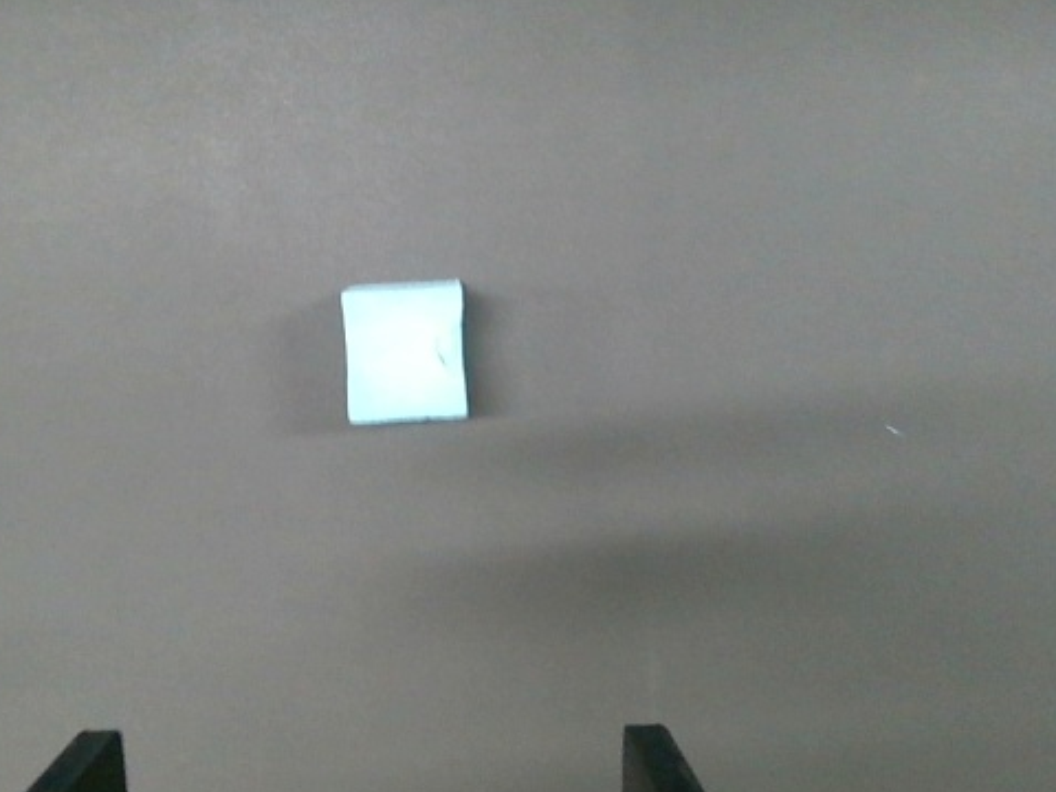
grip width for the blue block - 2.2 inches
